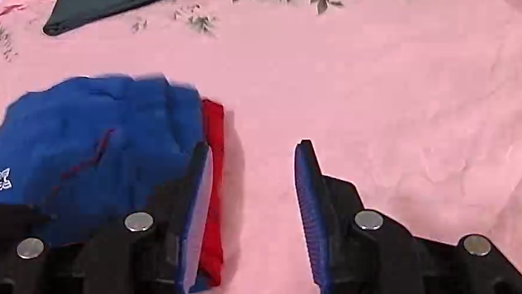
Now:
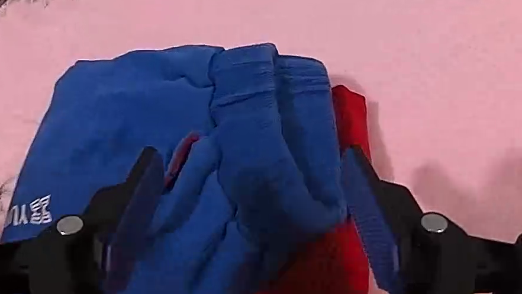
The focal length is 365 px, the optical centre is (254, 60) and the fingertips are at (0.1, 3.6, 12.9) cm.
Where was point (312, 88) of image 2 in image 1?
[189, 100]
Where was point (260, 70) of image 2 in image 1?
[155, 89]
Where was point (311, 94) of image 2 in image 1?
[188, 104]
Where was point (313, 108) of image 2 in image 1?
[189, 114]
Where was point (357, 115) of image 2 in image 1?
[215, 117]
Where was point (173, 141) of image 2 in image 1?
[98, 134]
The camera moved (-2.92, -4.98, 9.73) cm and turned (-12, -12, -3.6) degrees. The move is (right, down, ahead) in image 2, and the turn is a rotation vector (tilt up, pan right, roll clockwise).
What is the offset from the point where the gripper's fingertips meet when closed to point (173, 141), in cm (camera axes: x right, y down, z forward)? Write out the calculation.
Same point in image 1: (98, 134)
Lens distortion: large, but it mostly cancels out here
Without the rotation = (98, 134) rotated by (12, 12, 3.6) degrees = (182, 47)
Parallax in y = 47 - 141 = -94 px
Pixels from centre = 47 - 60 = -13 px
Depth = (focal length * move down - pixels from centre * move ahead) / parallax = (365 * (-4.98) - (-13) * 9.73) / (-94) = (-1817.7 - (-126.49)) / (-94) = -1691.21 / (-94) = 18.0 cm
Right of the camera ≈ -4.2 cm
Down from the camera ≈ 4.1 cm
Offset = (right, down, depth) - fingertips = (-4.2, 4.1, 18.0) - (0.1, 3.6, 12.9) = (-4.3, 0.5, 5.1) cm
Would closing now pinch that exact spot? no
